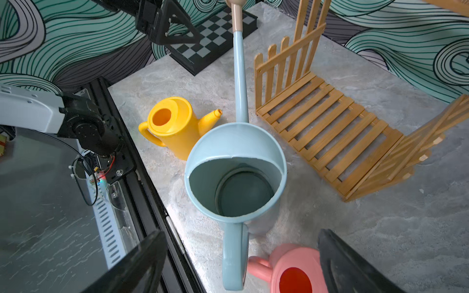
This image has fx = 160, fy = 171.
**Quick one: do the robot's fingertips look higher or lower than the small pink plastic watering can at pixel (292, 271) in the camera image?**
In the camera image, the robot's fingertips appear higher than the small pink plastic watering can at pixel (292, 271).

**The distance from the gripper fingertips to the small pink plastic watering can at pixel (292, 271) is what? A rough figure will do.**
That's about 17 centimeters.

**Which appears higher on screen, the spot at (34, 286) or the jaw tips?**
In the picture, the jaw tips appear higher than the spot at (34, 286).

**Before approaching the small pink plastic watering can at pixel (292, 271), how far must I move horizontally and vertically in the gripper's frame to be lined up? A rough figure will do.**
Move 7 centimeters right and 14 centimeters down.

